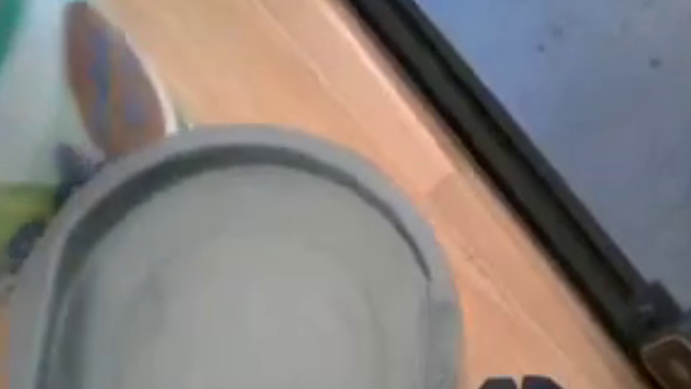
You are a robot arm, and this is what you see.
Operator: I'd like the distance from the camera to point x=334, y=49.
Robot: It's 36.2 centimetres away.
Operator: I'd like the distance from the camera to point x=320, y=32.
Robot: It's 36.7 centimetres away.
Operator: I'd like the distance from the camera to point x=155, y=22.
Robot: It's 20.0 centimetres away.
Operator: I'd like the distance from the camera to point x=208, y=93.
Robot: It's 19.2 centimetres away.
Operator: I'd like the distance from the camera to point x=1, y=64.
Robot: It's 10.9 centimetres away.
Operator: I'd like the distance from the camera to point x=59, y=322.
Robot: It's 12.1 centimetres away.
